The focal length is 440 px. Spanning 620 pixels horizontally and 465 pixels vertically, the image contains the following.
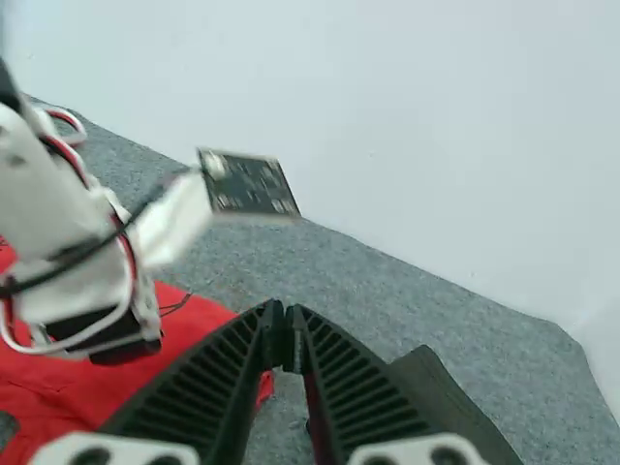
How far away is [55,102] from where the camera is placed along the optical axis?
1.960 ft

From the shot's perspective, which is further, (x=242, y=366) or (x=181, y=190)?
(x=181, y=190)

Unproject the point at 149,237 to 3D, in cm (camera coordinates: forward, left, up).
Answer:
(18.6, 7.2, -0.2)

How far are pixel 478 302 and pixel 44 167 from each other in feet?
2.069

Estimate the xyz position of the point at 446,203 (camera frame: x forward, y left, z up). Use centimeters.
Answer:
(61.5, -17.8, 4.1)

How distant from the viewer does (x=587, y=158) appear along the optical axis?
22.30 inches

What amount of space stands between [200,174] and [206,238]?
0.341m

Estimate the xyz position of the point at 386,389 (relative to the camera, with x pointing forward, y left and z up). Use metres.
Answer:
(0.092, -0.014, -0.033)

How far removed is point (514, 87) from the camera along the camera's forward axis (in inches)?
20.93

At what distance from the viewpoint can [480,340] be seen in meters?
0.584

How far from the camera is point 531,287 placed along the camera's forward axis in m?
0.672

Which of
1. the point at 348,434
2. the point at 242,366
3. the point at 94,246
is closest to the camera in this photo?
the point at 348,434

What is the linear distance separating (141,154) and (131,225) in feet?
1.515

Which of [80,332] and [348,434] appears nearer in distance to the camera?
[348,434]

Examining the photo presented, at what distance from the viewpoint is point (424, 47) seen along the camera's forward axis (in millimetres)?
520

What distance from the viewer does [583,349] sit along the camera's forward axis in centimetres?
67.5

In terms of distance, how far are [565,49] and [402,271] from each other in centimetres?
34.2

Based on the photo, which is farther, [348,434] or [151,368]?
[151,368]

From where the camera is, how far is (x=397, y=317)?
21.60 inches

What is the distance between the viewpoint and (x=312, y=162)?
603 millimetres

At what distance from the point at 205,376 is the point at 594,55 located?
0.585m

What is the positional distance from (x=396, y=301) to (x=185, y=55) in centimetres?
41.5

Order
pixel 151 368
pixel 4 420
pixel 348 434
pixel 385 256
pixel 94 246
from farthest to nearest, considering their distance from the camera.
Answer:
pixel 385 256 → pixel 151 368 → pixel 4 420 → pixel 94 246 → pixel 348 434
